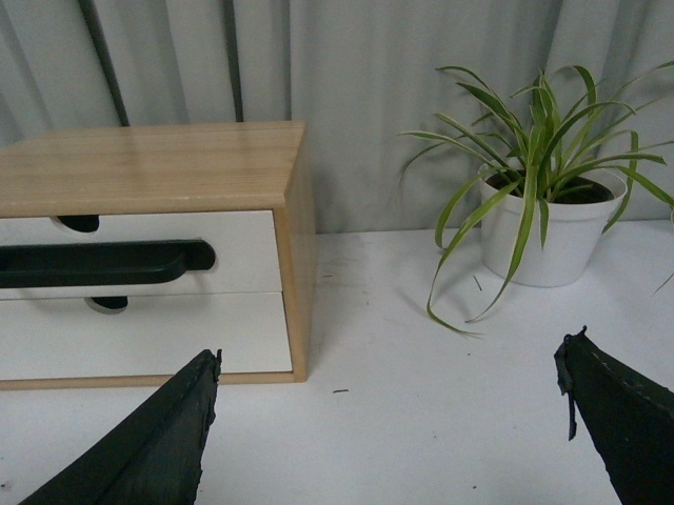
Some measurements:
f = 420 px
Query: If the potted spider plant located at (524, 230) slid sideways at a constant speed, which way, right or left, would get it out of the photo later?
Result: left
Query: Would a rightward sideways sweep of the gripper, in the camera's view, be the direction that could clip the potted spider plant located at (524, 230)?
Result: yes
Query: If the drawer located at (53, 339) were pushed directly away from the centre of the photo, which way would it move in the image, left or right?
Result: left
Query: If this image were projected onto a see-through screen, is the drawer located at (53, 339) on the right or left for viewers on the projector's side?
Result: left
